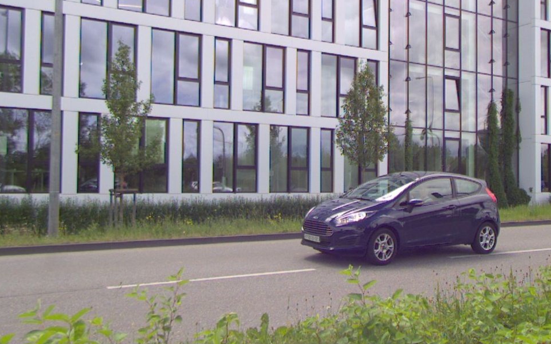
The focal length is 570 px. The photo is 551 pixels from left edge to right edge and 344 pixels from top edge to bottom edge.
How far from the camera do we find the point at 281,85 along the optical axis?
2619 cm

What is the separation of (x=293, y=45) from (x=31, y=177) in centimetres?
1232

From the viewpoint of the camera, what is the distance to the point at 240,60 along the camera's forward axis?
25162 mm

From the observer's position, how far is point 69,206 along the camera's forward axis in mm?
20955

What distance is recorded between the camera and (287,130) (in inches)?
1045

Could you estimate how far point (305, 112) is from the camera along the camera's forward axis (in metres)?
26.6

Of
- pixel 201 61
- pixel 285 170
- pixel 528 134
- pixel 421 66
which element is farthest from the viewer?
pixel 528 134

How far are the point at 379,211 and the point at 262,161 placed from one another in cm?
1638

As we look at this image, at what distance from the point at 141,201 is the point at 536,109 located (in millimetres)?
25109

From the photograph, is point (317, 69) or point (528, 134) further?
point (528, 134)

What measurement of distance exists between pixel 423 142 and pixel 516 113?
8.20 meters

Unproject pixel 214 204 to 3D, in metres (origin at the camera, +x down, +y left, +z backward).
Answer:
(1.27, 2.45, -23.34)

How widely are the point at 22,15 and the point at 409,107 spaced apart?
19361mm

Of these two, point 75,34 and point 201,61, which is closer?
point 75,34

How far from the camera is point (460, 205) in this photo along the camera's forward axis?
32.5 ft

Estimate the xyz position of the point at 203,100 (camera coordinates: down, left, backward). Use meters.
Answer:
(-2.94, 3.00, -24.28)

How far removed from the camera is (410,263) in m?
8.72

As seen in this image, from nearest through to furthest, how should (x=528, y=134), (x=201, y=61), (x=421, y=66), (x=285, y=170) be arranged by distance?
(x=201, y=61) < (x=285, y=170) < (x=421, y=66) < (x=528, y=134)

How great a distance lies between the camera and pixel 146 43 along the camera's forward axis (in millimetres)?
23172

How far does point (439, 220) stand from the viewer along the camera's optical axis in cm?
959

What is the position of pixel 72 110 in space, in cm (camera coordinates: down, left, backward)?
(-223, 761, -2189)

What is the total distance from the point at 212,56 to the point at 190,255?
16172 millimetres

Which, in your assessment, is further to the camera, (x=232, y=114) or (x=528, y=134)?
(x=528, y=134)
